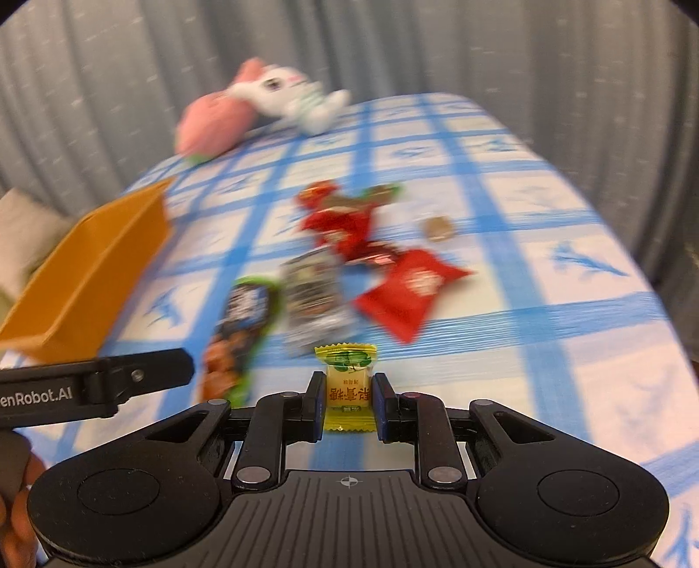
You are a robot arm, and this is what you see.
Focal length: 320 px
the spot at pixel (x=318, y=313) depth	195 mm
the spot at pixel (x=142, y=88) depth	626 mm
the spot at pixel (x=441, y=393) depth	163 mm
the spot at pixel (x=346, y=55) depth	601 mm
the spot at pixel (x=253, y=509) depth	47 mm
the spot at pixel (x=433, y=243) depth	250 mm
